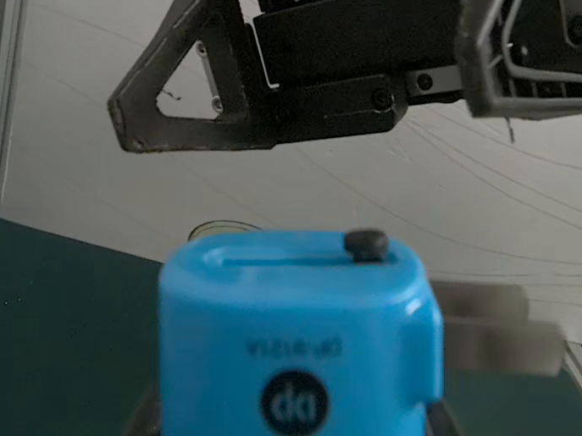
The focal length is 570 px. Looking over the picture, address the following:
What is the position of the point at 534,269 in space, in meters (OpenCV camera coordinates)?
(0.297, 0.053, 0.711)

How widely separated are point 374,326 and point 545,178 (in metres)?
0.659

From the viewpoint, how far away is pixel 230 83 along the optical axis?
197 mm

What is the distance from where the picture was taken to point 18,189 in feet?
2.308

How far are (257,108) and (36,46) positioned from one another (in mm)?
536

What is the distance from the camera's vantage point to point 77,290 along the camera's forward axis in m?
0.598

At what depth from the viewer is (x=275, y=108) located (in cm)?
21.0

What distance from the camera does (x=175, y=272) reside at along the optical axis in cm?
7.8

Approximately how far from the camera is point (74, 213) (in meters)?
0.712

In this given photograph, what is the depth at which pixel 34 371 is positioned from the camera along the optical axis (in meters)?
0.500

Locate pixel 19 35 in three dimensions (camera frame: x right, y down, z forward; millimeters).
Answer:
(-310, -196, 629)

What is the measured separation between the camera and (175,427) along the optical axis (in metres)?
0.078

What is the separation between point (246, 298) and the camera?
0.073 m

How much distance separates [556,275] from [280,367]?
28.27 inches

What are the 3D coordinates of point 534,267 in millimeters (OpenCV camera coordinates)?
(297, 51, 710)

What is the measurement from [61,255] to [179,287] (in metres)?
0.608
